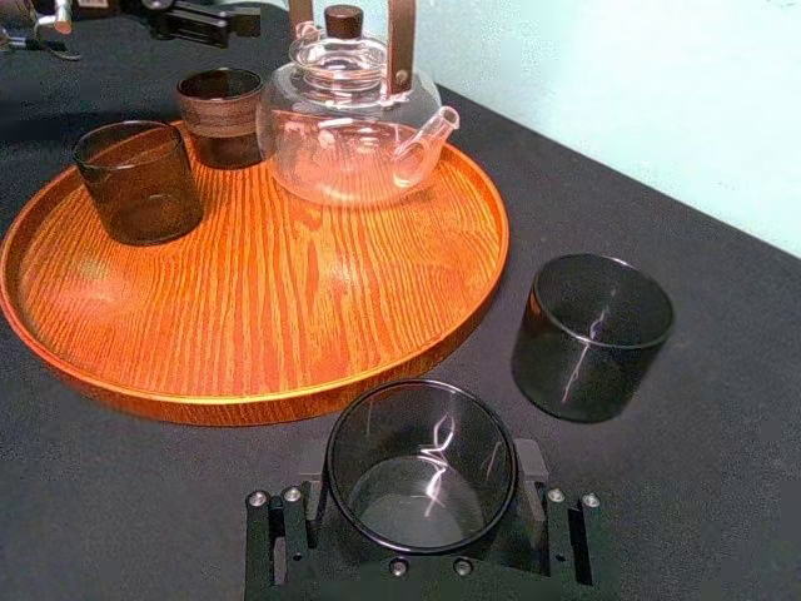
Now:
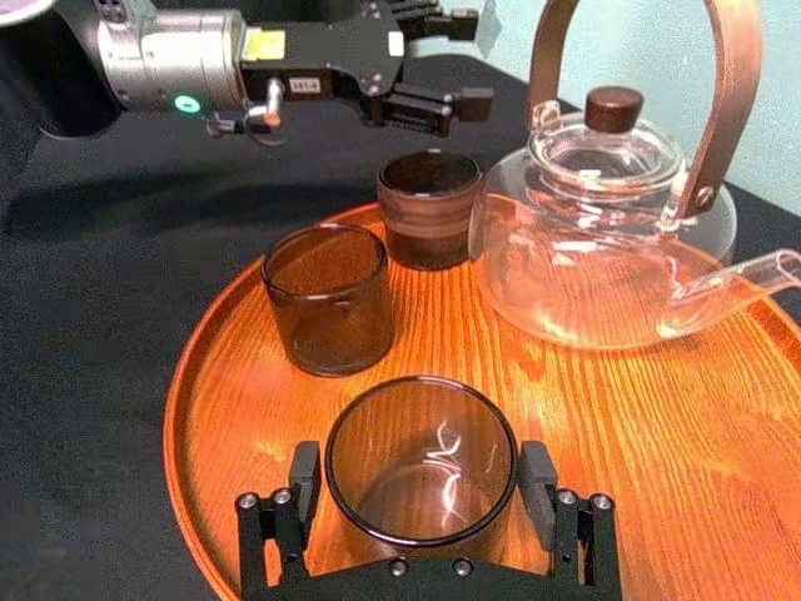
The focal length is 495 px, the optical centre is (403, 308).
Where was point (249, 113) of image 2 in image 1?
[38, 22]
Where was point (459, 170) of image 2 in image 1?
[245, 81]
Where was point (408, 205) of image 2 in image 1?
[204, 109]
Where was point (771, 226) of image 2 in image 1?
[493, 125]
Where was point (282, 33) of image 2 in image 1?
out of view
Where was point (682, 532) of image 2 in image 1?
[405, 298]
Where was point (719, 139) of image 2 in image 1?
[399, 35]
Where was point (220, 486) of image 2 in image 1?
[60, 322]
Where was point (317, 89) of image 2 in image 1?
[104, 4]
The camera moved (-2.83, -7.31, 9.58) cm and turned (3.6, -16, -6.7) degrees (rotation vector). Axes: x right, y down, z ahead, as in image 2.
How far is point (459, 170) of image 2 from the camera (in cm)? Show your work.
Same point in image 1: (245, 81)
Lens distortion: small
Without the rotation = (245, 81) rotated by (-3.6, 16, 6.7) degrees = (414, 118)
Parallax in y = 118 − 170 = -52 px
Pixels from centre = 118 − 308 = -190 px
Depth = (focal length × move down − pixels from centre × move ahead) / parallax = (495 × (-7.31) − (-190) × 9.58) / (-52) = (-3618.45 − (-1820.2)) / (-52) = -1798.25 / (-52) = 34.6 cm
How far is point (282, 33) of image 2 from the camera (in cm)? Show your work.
Same point in image 1: out of view, so can't triangulate
Depth ≈ 30.8 cm
